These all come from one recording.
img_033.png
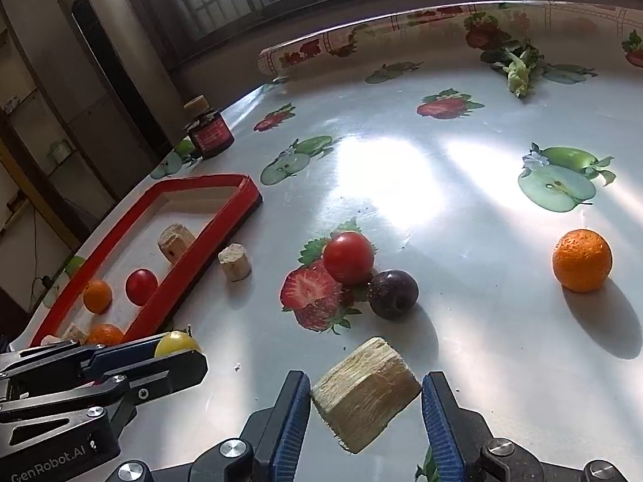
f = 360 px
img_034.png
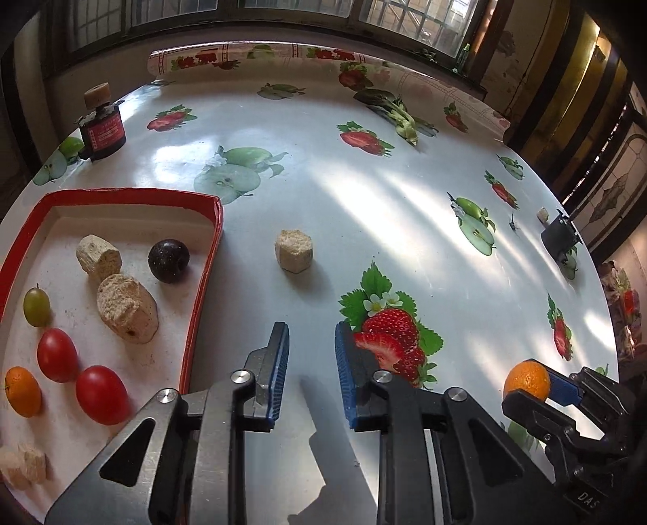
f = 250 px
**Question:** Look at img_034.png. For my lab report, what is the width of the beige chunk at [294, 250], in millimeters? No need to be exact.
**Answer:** 25 millimetres

